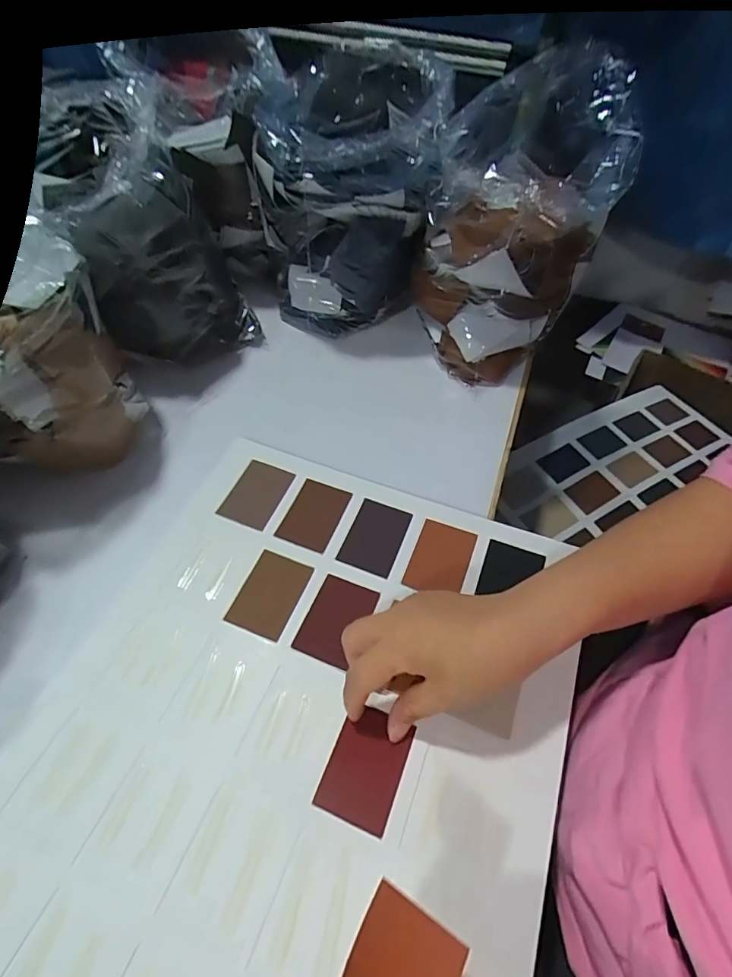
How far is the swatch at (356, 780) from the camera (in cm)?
31.5
